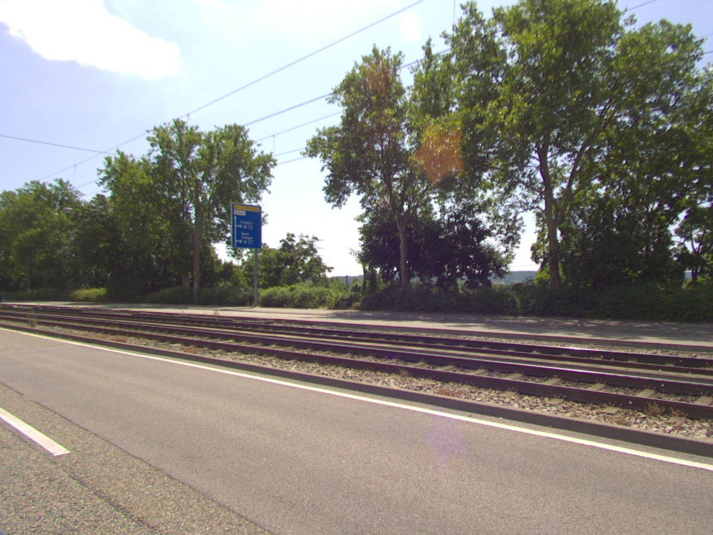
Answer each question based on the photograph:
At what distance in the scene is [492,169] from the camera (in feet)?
84.6

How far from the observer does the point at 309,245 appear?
165ft

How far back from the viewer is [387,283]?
36.3 meters

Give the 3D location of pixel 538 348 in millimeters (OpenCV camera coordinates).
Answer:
(4152, 1792, 11325)

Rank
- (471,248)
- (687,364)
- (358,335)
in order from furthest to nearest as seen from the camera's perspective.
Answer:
(471,248)
(358,335)
(687,364)

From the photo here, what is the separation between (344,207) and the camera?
3412 cm

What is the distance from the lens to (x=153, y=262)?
54.0 m

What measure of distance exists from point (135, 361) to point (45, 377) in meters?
2.09

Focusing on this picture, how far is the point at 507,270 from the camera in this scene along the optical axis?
3084cm

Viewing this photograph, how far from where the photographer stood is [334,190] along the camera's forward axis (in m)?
29.8

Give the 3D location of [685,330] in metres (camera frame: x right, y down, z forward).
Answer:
(11.55, 2.13, 17.24)

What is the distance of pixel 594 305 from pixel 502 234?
6542mm

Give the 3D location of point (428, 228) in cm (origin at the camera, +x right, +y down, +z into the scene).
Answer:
(449, -236, 3143)

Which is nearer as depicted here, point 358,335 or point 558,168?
point 358,335

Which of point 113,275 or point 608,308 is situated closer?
point 608,308

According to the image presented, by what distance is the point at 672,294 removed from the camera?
21.2 m

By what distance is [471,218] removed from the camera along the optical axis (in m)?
34.8

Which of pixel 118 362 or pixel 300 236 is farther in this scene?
pixel 300 236

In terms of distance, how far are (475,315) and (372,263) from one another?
10.8 meters

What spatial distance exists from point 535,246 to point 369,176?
38.0 ft

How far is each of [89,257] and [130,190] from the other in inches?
696

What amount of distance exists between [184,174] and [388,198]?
21.4 metres

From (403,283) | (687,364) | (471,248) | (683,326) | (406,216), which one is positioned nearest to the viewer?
(687,364)
